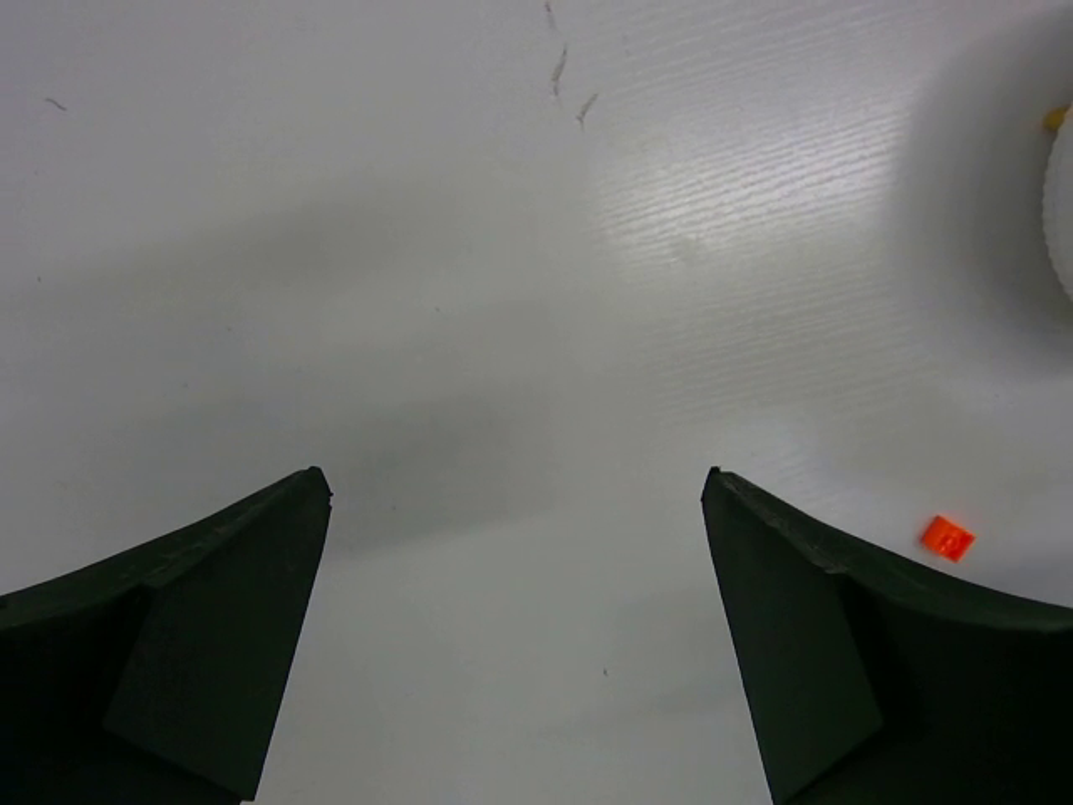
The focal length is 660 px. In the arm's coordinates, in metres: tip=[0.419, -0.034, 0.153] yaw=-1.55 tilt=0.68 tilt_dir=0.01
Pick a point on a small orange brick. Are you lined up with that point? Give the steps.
Small orange brick: at (944, 537)
Going straight down, the gripper lands at: (524, 385)
Error right in the picture ≈ 0.197 m
Error up in the picture ≈ -0.076 m
Picture right, in the arm's axes = (cos(yaw), sin(yaw)) = (cos(-1.55), sin(-1.55)) = (0.021, -1.000)
Picture up, in the arm's axes = (-sin(yaw), cos(yaw)) = (1.000, 0.021)
Move = error right · picture right + error up · picture up = 0.197 · (0.021, -1.000) + (-0.076) · (1.000, 0.021) = (-0.072, -0.199) m
New position = tip + move = (0.419, -0.034) + (-0.072, -0.199) = (0.347, -0.233) m
Length of the move = √((-0.072)² + (-0.199)²) = 0.212 m
Lined up (within 0.02 m)? 0.212 ≥ 0.02, so no
